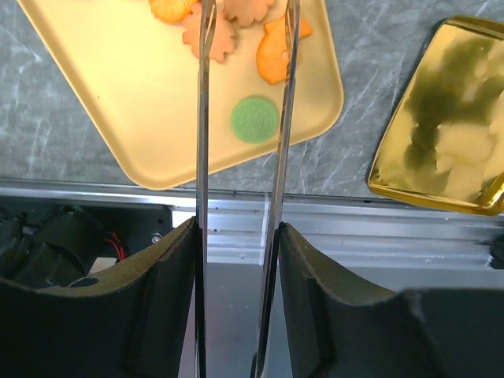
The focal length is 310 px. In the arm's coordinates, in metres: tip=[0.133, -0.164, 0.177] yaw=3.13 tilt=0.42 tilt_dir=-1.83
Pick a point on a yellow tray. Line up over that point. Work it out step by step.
Yellow tray: pixel (127, 64)
Going straight down, the gripper lands at: (227, 130)
Error right in the picture ≈ -0.085 m
Error up in the picture ≈ 0.060 m
Picture right, in the arm's axes = (cos(yaw), sin(yaw)) = (cos(3.13), sin(3.13)) = (-1.000, 0.012)
Picture up, in the arm's axes = (-sin(yaw), cos(yaw)) = (-0.012, -1.000)
Move = error right · picture right + error up · picture up = -0.085 · (-1.000, 0.012) + 0.060 · (-0.012, -1.000) = (0.084, -0.061) m
Goal = tip + move = (0.133, -0.164) + (0.084, -0.061) = (0.217, -0.225) m
Distance to move = √(0.084² + (-0.061)²) = 0.104 m
Lined up already (within 0.02 m)? 0.104 ≥ 0.02, so no
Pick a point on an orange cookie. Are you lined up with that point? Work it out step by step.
Orange cookie: pixel (250, 15)
Going straight down, the gripper lands at: (227, 130)
Error right in the picture ≈ 0.020 m
Error up in the picture ≈ 0.097 m
Picture right, in the arm's axes = (cos(yaw), sin(yaw)) = (cos(3.13), sin(3.13)) = (-1.000, 0.012)
Picture up, in the arm's axes = (-sin(yaw), cos(yaw)) = (-0.012, -1.000)
Move = error right · picture right + error up · picture up = 0.020 · (-1.000, 0.012) + 0.097 · (-0.012, -1.000) = (-0.021, -0.097) m
Goal = tip + move = (0.133, -0.164) + (-0.021, -0.097) = (0.112, -0.261) m
Distance to move = √((-0.021)² + (-0.097)²) = 0.099 m
Lined up (within 0.02 m)? 0.099 ≥ 0.02, so no
